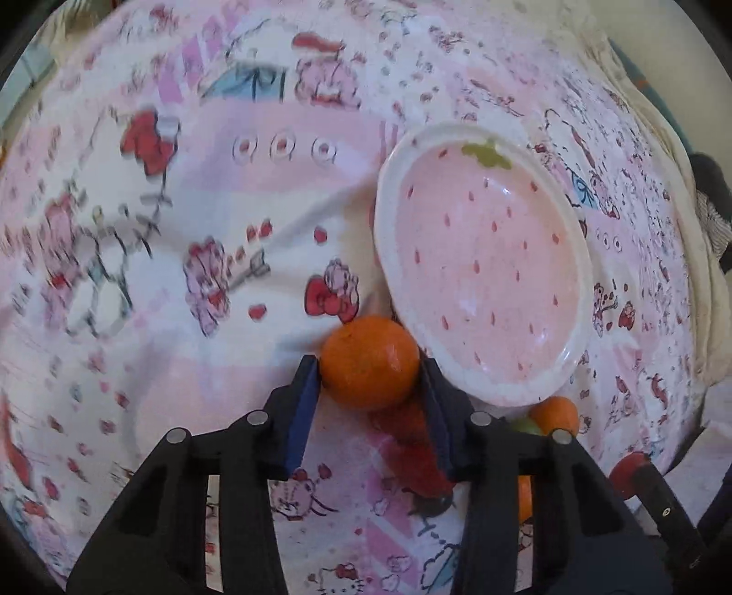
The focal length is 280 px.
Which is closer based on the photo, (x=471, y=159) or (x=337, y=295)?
(x=337, y=295)

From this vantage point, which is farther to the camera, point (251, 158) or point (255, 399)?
point (251, 158)

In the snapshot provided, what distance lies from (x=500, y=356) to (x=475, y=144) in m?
0.15

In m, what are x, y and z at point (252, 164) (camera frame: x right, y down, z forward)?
(-0.062, -0.069, 0.131)

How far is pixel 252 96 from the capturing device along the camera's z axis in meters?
0.13

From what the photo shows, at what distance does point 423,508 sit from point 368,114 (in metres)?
0.24

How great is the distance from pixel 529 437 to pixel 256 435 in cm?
7.9

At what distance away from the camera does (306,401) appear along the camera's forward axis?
0.09 metres

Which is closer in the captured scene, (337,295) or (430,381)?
(430,381)

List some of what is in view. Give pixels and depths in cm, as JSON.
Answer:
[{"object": "patterned bedcover", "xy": [137, 229], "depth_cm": 10.6}, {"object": "red fruit", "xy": [412, 435], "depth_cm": 12.5}]

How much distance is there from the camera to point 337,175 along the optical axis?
142 mm

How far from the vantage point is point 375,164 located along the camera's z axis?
0.15 m

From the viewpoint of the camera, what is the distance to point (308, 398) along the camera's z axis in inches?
3.67

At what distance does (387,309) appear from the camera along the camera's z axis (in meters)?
0.14

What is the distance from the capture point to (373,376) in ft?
0.34

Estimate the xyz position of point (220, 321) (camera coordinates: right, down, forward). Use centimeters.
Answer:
(-7.0, 1.3, 12.1)

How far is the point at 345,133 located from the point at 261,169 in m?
0.05

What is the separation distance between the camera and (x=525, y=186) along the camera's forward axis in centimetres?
19.9
